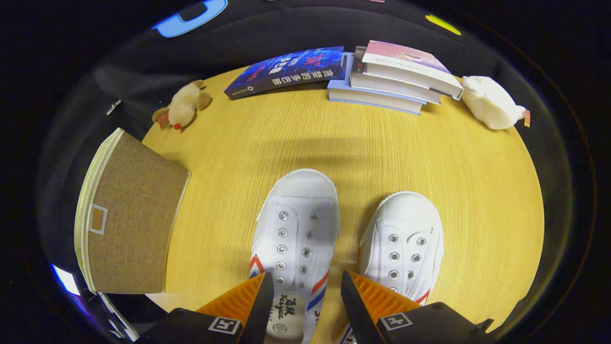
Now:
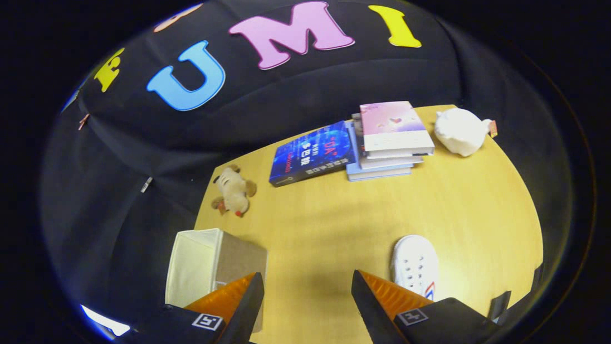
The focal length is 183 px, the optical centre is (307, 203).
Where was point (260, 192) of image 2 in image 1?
[213, 105]
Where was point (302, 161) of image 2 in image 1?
[272, 71]
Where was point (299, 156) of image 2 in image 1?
[271, 67]
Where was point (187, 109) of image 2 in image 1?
[176, 35]
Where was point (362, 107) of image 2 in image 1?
[372, 41]
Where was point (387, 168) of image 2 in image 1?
[388, 94]
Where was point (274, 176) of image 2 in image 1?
[232, 86]
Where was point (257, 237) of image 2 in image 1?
[186, 155]
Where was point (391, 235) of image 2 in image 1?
[373, 185]
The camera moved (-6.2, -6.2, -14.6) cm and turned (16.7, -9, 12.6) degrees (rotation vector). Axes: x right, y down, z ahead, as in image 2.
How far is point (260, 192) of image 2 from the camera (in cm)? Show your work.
In image 1: (213, 105)
Lens distortion: too large to triangulate
Depth ≈ 59.5 cm
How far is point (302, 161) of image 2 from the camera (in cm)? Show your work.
In image 1: (272, 71)
Lens distortion: too large to triangulate
Depth ≈ 50.3 cm
